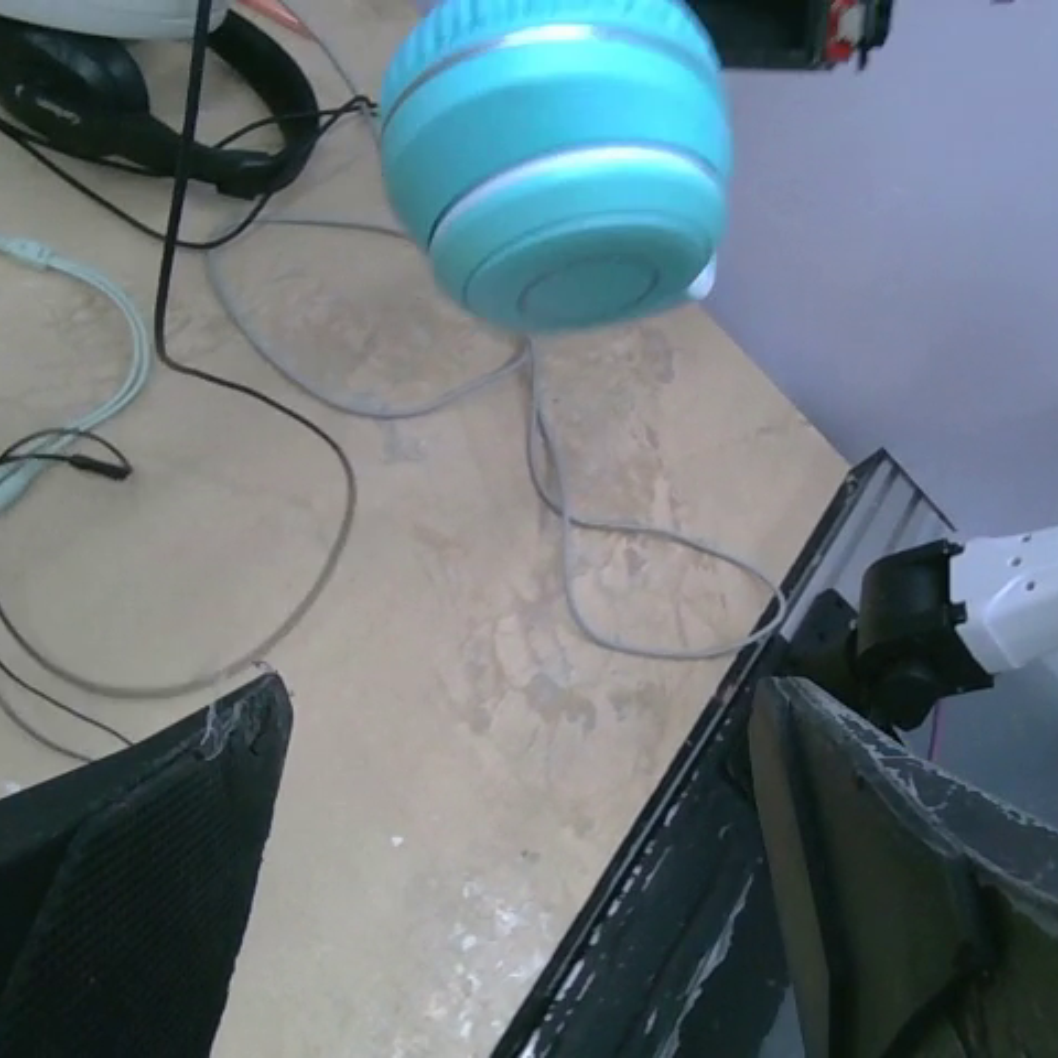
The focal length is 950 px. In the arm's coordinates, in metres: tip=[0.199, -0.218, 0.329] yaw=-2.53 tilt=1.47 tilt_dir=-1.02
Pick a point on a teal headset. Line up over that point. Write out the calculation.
Teal headset: pixel (552, 98)
Where the gripper would land: (159, 1005)
Offset right in the image ~ -0.017 m (as if seen from straight overhead; perspective puts the point's pixel right of the landing spot)
Offset up in the image ~ 0.110 m
Image right, in the arm's axes = (cos(yaw), sin(yaw)) = (cos(-2.53), sin(-2.53)) = (-0.819, -0.574)
Image up, in the arm's axes = (-sin(yaw), cos(yaw)) = (0.574, -0.819)
Move = offset right * image right + offset up * image up = -0.017 * (-0.819, -0.574) + 0.110 * (0.574, -0.819) = (0.077, -0.080) m
Goal = tip + move = (0.199, -0.218) + (0.077, -0.080) = (0.276, -0.298) m
Length of the move = sqrt(0.077**2 + (-0.080)**2) = 0.111 m
Lined up before the move (within 0.02 m)? 0.111 >= 0.02, so no
